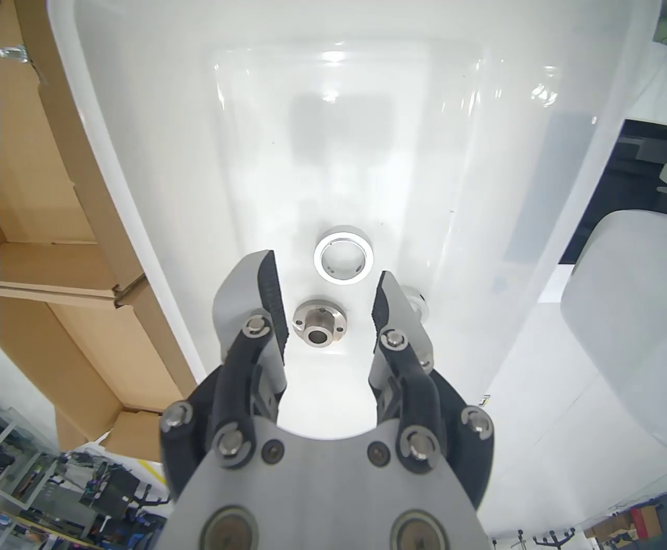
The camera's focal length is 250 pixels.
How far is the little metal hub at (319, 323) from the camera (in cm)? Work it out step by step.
True size ≈ 4.7 cm
Opposite edges: (308, 301), (330, 344)
Size in pixels = √((330 − 308)² + (344 − 301)²) = 48 px
Distance = focal length × true size / size in pixels = 250 × 4.7 / 48 = 24.5 cm
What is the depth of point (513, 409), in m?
1.38
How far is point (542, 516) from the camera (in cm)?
250.1
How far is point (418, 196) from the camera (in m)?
0.19
